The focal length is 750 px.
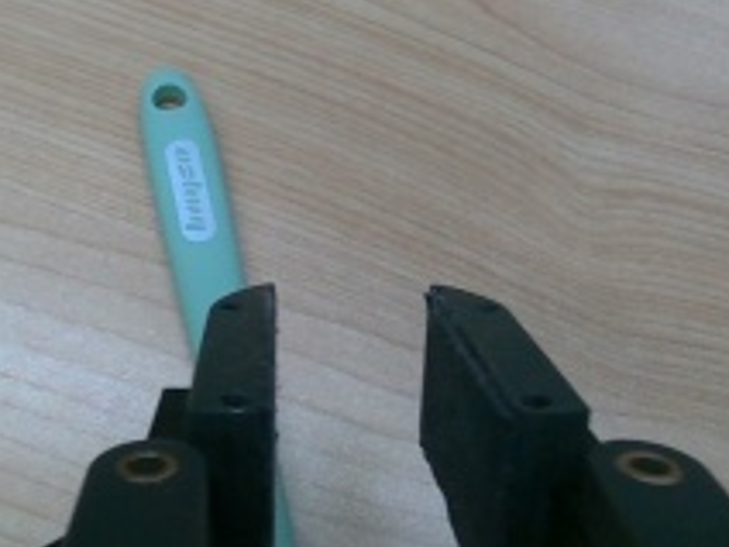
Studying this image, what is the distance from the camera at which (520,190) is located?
173 millimetres

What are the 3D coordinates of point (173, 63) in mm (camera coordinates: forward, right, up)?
(172, -45, 49)

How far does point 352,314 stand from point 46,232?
0.066m

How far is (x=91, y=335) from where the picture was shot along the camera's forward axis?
14.3 centimetres

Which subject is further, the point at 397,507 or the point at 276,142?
the point at 276,142

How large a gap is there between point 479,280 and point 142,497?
109mm

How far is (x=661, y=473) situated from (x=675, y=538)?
0.011m

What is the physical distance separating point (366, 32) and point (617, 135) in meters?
0.064

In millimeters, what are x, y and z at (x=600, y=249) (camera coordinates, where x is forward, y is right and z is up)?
(170, 51, 5)

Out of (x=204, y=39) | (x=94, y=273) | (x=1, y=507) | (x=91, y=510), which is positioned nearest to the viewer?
(x=91, y=510)

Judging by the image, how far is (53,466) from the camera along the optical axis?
13.2 cm

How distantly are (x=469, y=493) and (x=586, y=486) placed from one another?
16mm

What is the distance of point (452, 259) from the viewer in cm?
16.3

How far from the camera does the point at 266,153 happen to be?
16.6cm

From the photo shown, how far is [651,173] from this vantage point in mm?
180

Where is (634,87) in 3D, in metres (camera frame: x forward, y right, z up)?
(0.190, 0.065, 0.045)

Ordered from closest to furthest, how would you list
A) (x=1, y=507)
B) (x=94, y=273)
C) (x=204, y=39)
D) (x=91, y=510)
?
(x=91, y=510), (x=1, y=507), (x=94, y=273), (x=204, y=39)

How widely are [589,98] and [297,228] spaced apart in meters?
0.080

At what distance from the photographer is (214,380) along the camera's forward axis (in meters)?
0.079

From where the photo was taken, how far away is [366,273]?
15.8 centimetres

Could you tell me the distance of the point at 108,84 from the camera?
0.167m

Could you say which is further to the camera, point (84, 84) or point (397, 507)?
point (84, 84)
